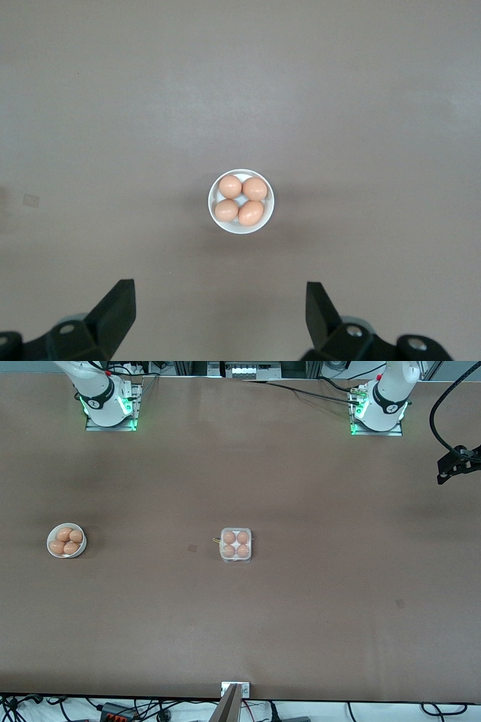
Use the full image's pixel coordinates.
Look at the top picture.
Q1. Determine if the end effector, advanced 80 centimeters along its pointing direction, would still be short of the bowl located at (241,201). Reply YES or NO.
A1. NO

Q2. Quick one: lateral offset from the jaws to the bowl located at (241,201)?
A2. right: 1.3 centimeters

